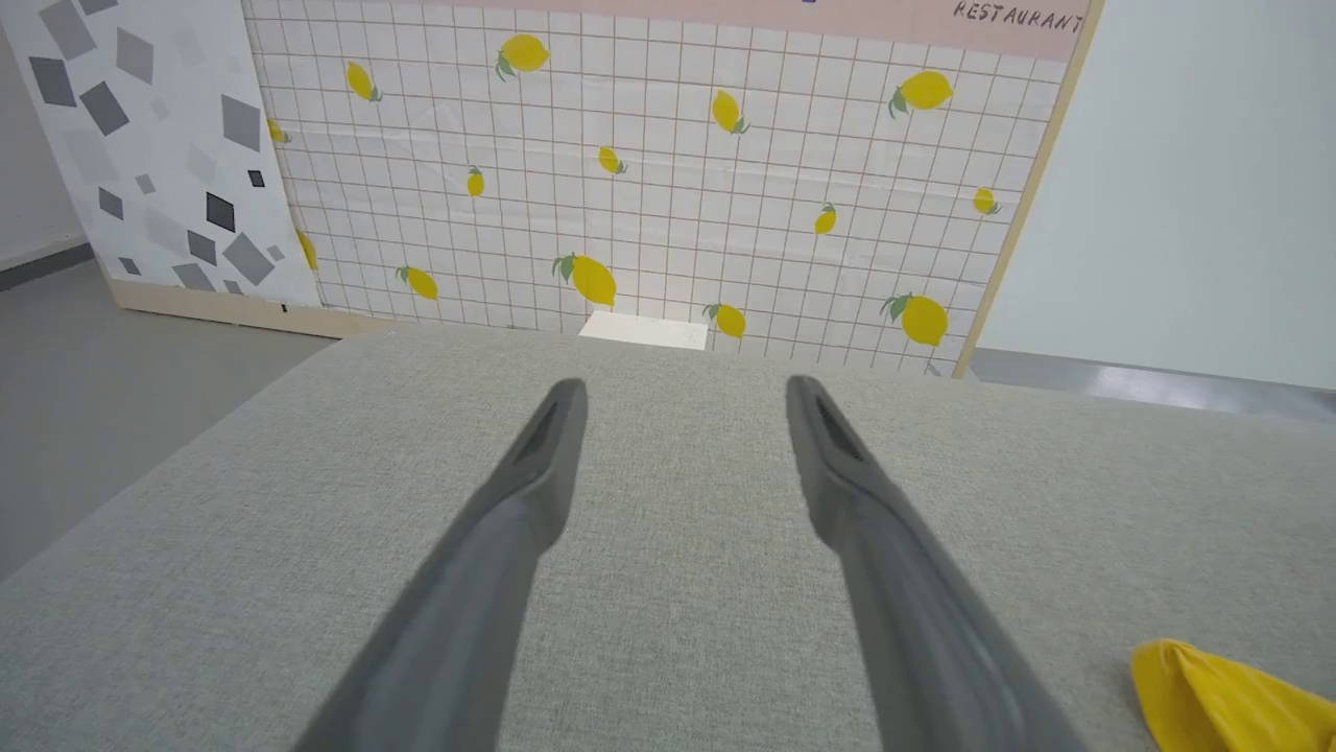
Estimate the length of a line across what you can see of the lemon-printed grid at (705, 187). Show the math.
Physical span: about 122.9 cm
Endpoints: (280, 145), (1009, 217)
Span in pixels = sqrt((1009 - 280)^2 + (217 - 145)^2) = 733 px
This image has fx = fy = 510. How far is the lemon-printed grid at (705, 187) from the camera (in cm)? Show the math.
Depth = focal length * physical span / span in pixels = 510 * 122.9 / 733 = 85.5 cm
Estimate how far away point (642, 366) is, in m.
0.391
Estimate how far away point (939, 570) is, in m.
0.064
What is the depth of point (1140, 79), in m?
0.810
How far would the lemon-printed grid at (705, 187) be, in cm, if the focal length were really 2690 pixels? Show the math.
Depth = focal length * physical span / span in pixels = 2690 * 122.9 / 733 = 451.0 cm
